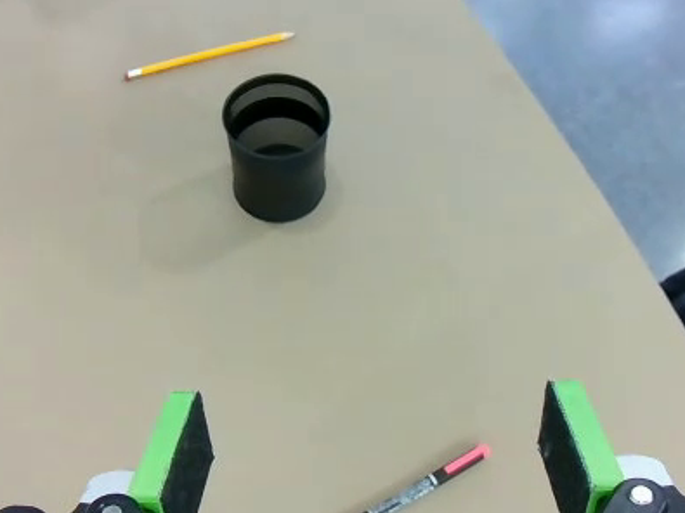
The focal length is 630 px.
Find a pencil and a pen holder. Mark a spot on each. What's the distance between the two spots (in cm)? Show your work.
Pencil: pixel (281, 35), depth: about 63.9 cm
Pen holder: pixel (278, 113), depth: about 52.3 cm
Offset in the image plane: about 10.8 cm
Depth offset = 63.9 - 52.3 = 11.6 cm
Distance = sqrt(offset in the image plane^2 + depth offset^2) = sqrt(10.8^2 + 11.6^2) = 15.8 cm
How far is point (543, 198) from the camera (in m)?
0.58
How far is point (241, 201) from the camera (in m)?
0.53
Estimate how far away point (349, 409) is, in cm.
46.7
